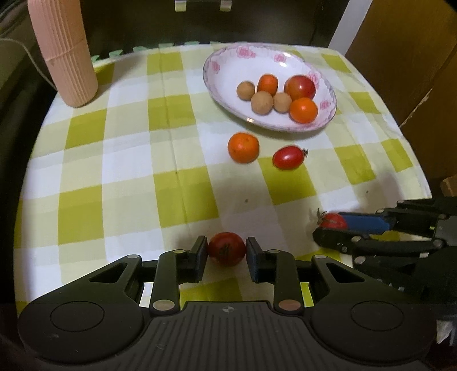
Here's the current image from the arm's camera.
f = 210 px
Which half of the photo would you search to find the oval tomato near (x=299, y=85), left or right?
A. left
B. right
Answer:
B. right
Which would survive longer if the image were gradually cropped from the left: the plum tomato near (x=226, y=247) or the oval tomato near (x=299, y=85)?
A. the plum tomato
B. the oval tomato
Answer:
B. the oval tomato
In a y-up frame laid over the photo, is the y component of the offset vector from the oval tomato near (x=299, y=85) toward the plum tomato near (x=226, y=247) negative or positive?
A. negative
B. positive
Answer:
A. negative
